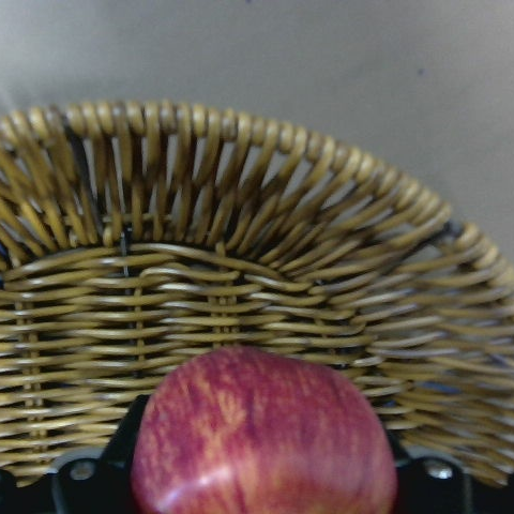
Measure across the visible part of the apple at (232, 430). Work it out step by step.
Actual span ≈ 5.5 cm
Edges: (139, 430), (383, 430)
Apparent span = 383 - 139 = 244 px
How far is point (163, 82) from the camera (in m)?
0.15
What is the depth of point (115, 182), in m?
0.15
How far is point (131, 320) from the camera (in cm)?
17.0
